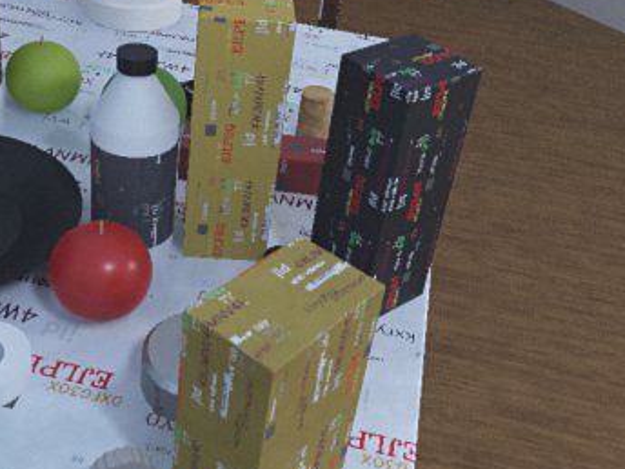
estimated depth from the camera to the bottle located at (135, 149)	65.8 centimeters
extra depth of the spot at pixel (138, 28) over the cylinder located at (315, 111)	17.5 centimeters
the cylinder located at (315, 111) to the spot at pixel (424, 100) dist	29.6 centimeters
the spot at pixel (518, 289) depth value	225.2 centimeters
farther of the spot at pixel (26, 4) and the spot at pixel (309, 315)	The spot at pixel (26, 4)
